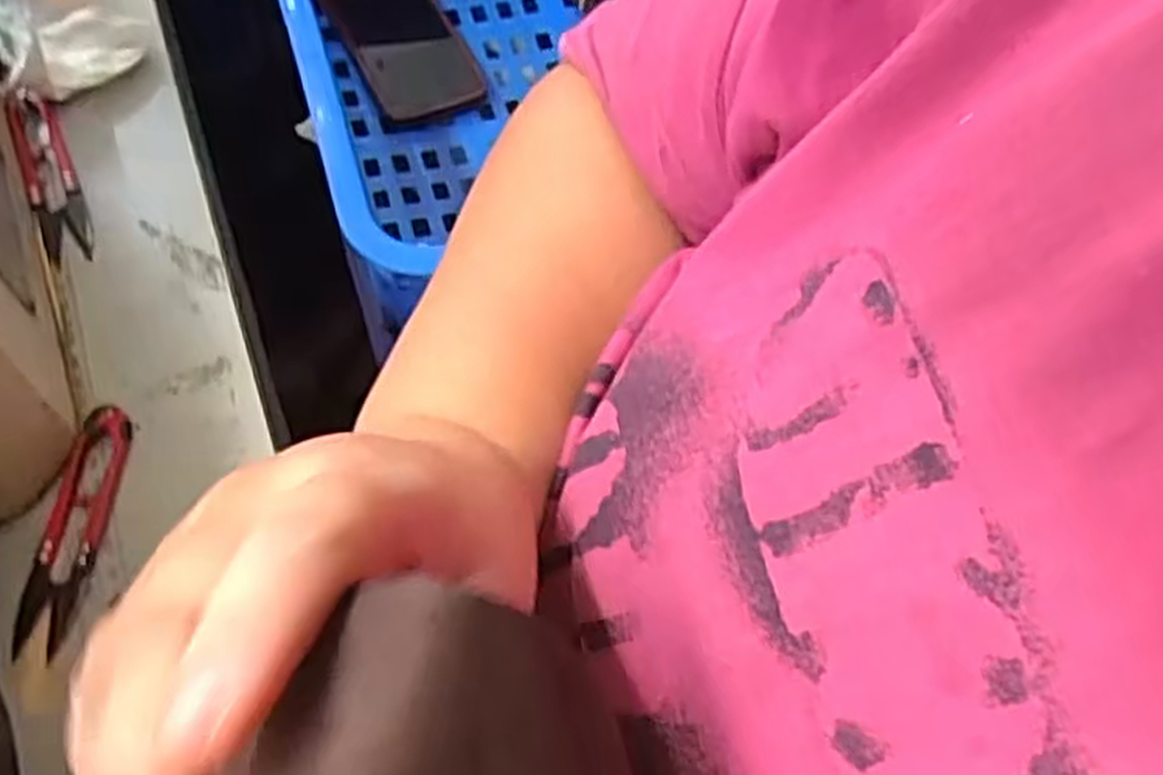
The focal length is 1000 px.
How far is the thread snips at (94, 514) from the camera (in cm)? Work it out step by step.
Opposite edges: (101, 405), (15, 662)
Physical span ≈ 10.8 cm
Span in the image = √((101 − 15)² + (662 − 405)²) = 271 px
Depth = focal length × physical span / span in the image = 1000 × 10.8 / 271 = 39.9 cm
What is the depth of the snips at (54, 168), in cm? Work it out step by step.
Opposite edges: (30, 93), (85, 256)
Physical span ≈ 8.1 cm
Span in the image = √((85 − 30)² + (256 − 93)²) = 172 px
Depth = focal length × physical span / span in the image = 1000 × 8.1 / 172 = 47.1 cm
